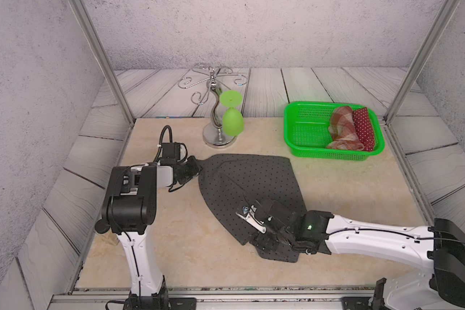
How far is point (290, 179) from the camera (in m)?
0.999
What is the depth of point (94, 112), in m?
0.990
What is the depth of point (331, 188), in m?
1.008
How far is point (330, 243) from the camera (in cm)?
52.8
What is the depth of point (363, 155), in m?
1.030
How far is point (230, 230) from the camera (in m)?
0.888
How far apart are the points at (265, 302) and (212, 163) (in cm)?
49.7
